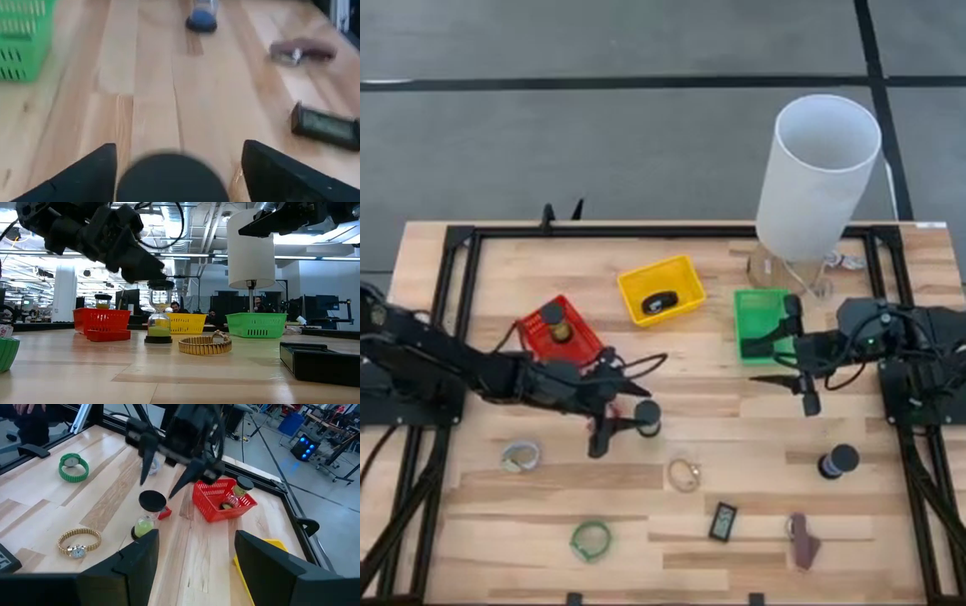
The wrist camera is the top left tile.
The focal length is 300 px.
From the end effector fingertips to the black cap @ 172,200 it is 2.2 centimeters.
